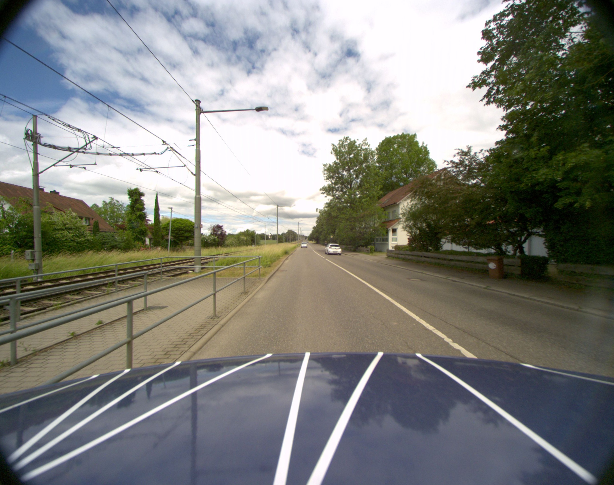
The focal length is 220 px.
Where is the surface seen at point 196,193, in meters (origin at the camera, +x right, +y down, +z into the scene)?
(-5.89, -2.71, 11.31)

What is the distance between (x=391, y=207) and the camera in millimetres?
34280

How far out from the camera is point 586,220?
613 centimetres

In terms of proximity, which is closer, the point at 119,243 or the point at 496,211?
the point at 496,211

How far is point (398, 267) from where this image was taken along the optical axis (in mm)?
14253

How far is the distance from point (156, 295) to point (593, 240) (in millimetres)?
13148

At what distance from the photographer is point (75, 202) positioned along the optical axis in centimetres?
3282

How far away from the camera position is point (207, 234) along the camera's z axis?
48847mm

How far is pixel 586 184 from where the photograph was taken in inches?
208

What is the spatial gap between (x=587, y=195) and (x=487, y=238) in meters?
4.58

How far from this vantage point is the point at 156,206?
104 feet

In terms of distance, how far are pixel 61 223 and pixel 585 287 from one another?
3313 centimetres

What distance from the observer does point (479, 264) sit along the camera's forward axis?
10.5 m

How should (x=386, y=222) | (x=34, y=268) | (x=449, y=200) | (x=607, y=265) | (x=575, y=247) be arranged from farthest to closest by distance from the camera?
(x=386, y=222), (x=34, y=268), (x=449, y=200), (x=575, y=247), (x=607, y=265)

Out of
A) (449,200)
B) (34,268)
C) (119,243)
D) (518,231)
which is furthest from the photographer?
(119,243)

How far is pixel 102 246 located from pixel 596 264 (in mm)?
33964

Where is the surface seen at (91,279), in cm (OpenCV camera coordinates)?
(-1173, 186, 1165)

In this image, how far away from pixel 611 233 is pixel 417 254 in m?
9.81

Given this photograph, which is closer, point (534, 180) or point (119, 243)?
point (534, 180)

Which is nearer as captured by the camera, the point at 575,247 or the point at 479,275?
the point at 575,247

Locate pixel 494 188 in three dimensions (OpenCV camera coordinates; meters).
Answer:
(6.86, -2.06, 7.94)

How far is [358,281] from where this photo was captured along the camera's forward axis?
9.09 m

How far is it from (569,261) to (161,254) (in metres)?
29.7
